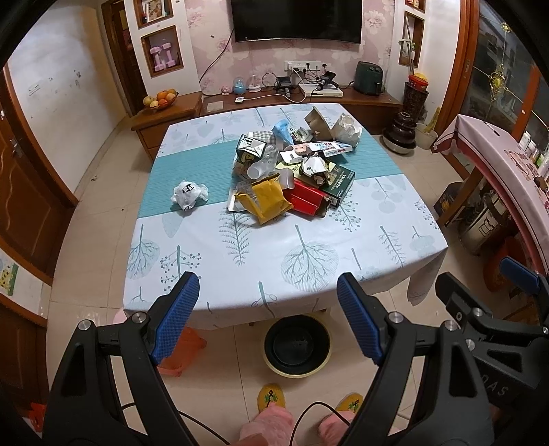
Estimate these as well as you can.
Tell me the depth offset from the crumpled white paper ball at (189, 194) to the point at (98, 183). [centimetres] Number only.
122.6
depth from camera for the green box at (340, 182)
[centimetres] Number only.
41.4
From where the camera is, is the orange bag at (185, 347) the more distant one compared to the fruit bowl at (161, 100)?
no
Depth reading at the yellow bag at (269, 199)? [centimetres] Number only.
37.4
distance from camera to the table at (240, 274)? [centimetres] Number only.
34.2
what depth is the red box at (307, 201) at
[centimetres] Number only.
39.1
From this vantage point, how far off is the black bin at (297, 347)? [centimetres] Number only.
76.0
